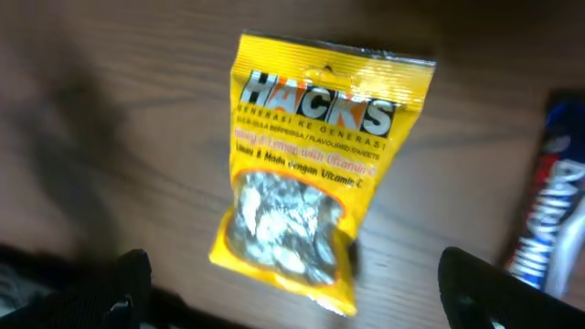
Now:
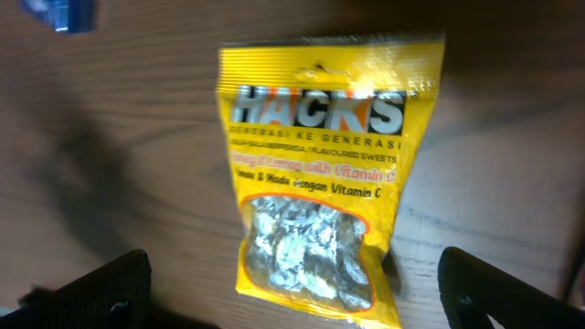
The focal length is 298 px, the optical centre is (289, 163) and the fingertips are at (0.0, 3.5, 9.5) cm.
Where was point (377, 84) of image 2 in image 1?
[374, 92]
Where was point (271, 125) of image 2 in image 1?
[276, 110]
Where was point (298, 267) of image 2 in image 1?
[277, 240]
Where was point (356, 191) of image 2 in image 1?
[342, 179]
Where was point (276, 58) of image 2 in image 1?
[290, 52]
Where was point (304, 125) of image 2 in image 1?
[306, 115]
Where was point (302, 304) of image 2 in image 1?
[269, 277]
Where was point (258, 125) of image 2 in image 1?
[264, 108]
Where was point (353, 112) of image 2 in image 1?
[350, 112]
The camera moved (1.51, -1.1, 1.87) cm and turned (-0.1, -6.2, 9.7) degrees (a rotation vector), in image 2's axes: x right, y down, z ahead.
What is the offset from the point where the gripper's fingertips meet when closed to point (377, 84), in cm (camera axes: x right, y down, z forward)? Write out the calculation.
Match in image 1: (374, 92)
Lens distortion: small
With the camera's turn undone = (374, 92) rotated by (0.1, 6.2, -9.7) degrees = (396, 72)
Shift in x = 396 - 377 = 19 px
Pixels from centre = 396 - 289 = 107 px
Depth = (focal length * move right - pixels from centre * move ahead) / shift = (298 * 1.51 - 107 * 1.87) / 19 = (449.98 - 200.09) / 19 = 249.89 / 19 = 13.2 cm
Right of the camera = (x - centre x) * depth / focal length = (377 - 289) * 13.2 / 298 = 3.9 cm
Down from the camera = (y - centre y) * depth / focal length = (84 - 163) * 13.2 / 298 = -3.5 cm
From the fingertips = (right, down, depth) - fingertips = (3.9, -3.5, 13.2) - (0.0, 3.5, 9.5) = (3.9, -7.0, 3.7) cm
Between the fingers? no
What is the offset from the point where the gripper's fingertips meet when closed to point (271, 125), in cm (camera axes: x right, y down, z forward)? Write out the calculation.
Match in image 1: (276, 110)
Lens distortion: small
With the camera's turn undone = (276, 110) rotated by (0.1, 6.2, -9.7) degrees = (299, 110)
Shift in x = 299 - 271 = 28 px
Pixels from centre = 299 - 289 = 10 px
Depth = (focal length * move right - pixels from centre * move ahead) / shift = (298 * 1.51 - 10 * 1.87) / 28 = (449.98 - 18.7) / 28 = 431.28 / 28 = 15.4 cm
Right of the camera = (x - centre x) * depth / focal length = (271 - 289) * 15.4 / 298 = -0.9 cm
Down from the camera = (y - centre y) * depth / focal length = (125 - 163) * 15.4 / 298 = -2.0 cm
From the fingertips = (right, down, depth) - fingertips = (-0.9, -2.0, 15.4) - (0.0, 3.5, 9.5) = (-0.9, -5.5, 5.9) cm
Between the fingers? no
